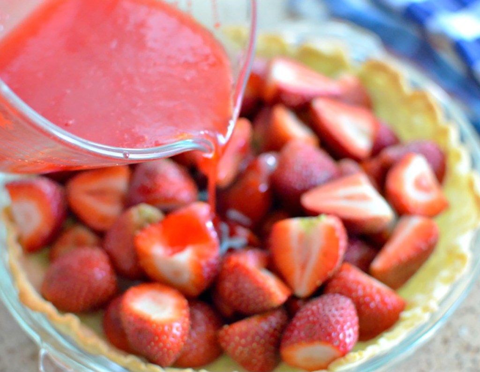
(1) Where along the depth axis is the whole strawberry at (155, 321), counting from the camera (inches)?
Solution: It's roughly 13.2 in from the lens.
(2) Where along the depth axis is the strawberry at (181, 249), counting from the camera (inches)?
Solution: It's roughly 14.2 in from the lens.
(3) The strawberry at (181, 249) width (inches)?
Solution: Around 1.4 in across.
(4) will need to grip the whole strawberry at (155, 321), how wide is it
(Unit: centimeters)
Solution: 2.5 cm
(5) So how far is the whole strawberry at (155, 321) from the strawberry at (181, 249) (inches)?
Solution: Estimated: 1.4 in.
